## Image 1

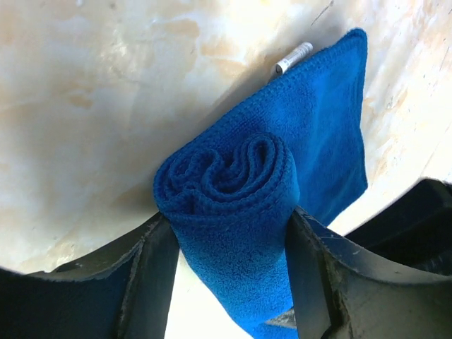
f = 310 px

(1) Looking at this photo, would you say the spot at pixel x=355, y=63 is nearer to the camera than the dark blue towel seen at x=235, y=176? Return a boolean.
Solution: false
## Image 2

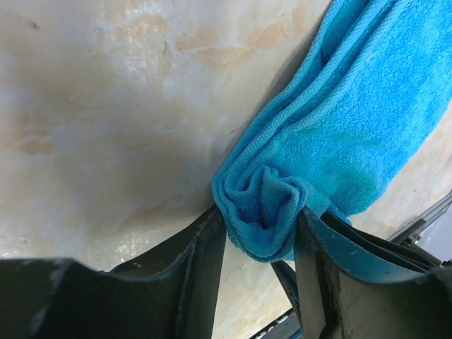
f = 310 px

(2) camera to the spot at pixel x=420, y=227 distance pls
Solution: 51.5cm
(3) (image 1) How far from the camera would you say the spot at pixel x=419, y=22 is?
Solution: 23.3cm
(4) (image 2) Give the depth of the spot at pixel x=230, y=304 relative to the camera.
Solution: 21.4cm
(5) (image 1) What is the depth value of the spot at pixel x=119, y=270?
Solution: 7.0cm
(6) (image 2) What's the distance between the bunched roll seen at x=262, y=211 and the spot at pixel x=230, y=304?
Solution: 10.5cm
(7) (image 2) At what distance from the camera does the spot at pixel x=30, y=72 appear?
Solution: 8.0cm
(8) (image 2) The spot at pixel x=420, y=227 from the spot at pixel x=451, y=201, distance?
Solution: 23.7cm
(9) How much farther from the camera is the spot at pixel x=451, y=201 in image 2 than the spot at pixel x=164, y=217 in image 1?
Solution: 54.5cm
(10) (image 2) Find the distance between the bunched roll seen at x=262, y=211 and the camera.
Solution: 14.1cm
